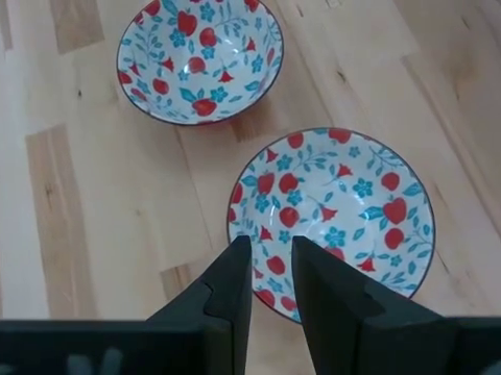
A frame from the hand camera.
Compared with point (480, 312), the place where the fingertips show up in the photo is higher.
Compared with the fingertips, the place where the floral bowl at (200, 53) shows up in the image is higher.
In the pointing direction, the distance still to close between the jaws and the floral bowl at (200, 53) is 8.5 inches.
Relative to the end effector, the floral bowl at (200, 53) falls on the left.
